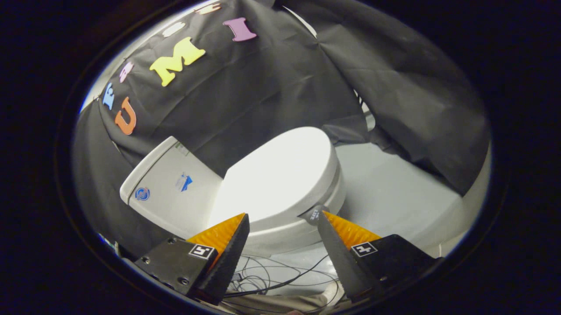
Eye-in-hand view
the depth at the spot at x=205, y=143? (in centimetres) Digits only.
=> 100.1
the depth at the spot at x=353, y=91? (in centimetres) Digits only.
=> 78.4
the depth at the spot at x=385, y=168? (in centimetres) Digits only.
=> 64.3
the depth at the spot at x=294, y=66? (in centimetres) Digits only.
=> 75.7
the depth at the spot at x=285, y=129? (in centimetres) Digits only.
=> 109.2
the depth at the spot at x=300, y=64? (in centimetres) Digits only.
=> 74.1
